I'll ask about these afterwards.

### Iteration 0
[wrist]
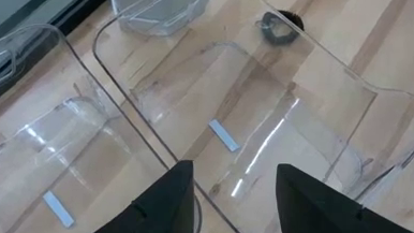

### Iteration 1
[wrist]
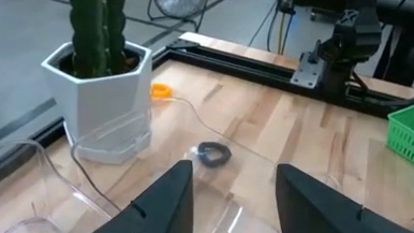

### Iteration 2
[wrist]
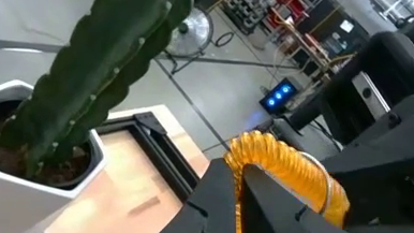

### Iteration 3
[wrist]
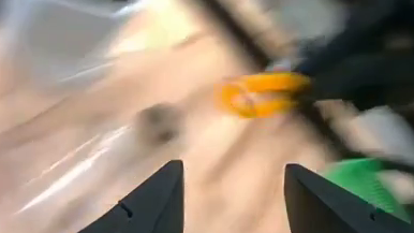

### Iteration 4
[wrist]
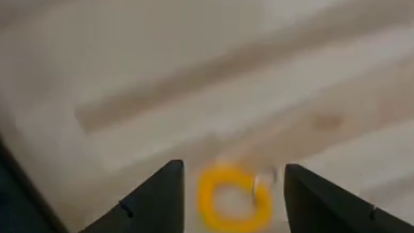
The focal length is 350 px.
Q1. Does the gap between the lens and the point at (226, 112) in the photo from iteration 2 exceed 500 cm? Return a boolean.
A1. false

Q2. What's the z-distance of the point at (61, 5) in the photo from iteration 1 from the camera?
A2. roughly 359.6 cm

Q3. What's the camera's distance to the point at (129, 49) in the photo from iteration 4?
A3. roughly 18.3 cm

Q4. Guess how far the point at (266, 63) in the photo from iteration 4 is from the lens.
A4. roughly 19.5 cm

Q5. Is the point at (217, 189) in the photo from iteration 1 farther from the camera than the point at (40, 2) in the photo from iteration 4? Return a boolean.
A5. true

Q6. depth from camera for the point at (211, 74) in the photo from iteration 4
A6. roughly 19.4 cm

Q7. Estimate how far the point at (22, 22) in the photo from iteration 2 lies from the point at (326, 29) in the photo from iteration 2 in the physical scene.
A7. roughly 389.8 cm

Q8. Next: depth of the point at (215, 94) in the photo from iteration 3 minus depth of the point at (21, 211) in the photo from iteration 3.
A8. roughly 23.7 cm

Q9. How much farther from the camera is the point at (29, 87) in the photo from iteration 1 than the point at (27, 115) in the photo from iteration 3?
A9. 191.6 cm

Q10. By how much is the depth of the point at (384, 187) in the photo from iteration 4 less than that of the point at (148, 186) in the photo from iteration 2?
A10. 36.4 cm

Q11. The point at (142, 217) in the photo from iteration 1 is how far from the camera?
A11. roughly 6.9 cm

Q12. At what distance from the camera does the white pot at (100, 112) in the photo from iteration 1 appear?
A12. roughly 44.7 cm

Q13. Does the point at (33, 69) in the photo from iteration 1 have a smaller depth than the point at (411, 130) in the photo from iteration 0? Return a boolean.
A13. false

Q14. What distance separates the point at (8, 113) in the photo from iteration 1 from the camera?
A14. roughly 203.7 cm

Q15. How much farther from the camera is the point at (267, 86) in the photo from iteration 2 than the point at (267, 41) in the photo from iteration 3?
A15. 442.6 cm

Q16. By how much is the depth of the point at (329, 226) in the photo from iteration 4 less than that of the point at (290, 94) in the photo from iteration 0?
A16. 31.2 cm

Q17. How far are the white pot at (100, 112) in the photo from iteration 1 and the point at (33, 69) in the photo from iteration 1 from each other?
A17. roughly 234.6 cm

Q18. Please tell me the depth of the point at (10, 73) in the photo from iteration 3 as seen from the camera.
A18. roughly 37.7 cm

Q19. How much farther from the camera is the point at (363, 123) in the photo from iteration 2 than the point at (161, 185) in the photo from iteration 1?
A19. 12.1 cm

